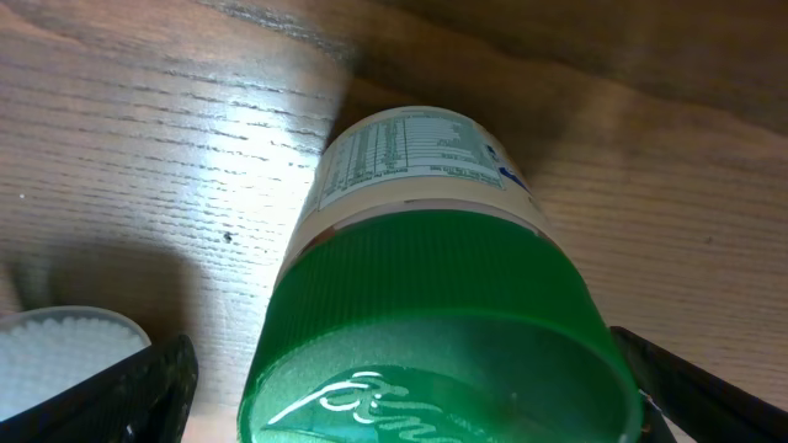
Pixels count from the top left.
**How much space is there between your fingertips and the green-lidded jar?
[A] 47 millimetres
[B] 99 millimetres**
[A]

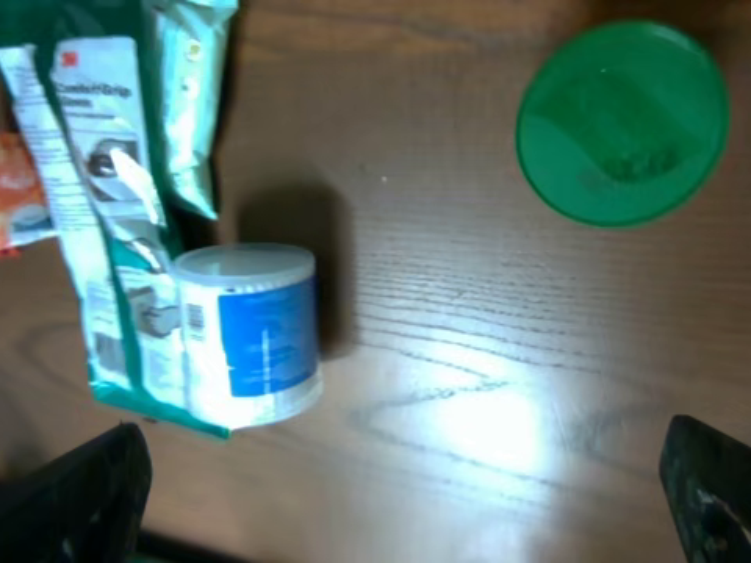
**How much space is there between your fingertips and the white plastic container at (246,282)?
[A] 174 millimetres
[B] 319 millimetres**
[A]

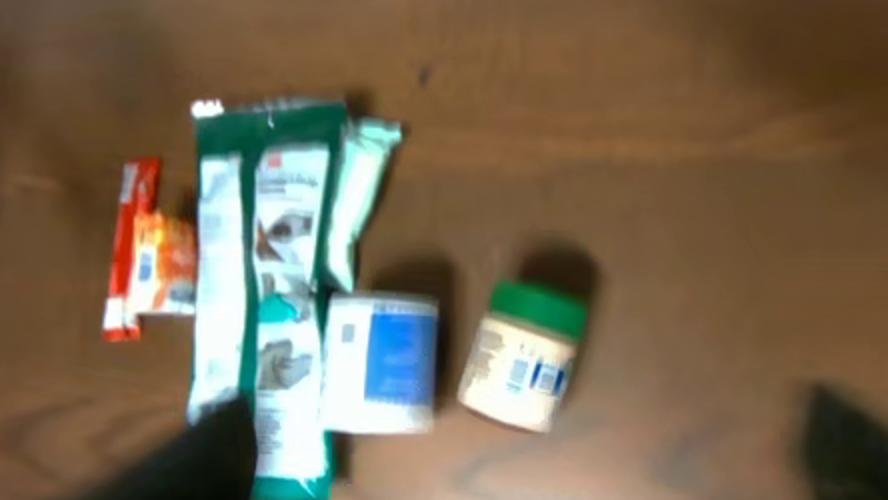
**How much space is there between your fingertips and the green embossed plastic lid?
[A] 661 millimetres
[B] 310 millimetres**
[B]

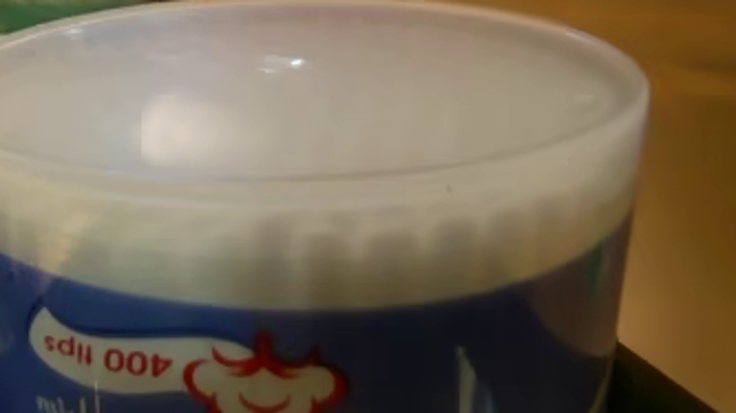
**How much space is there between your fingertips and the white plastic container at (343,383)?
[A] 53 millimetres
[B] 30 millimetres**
[A]

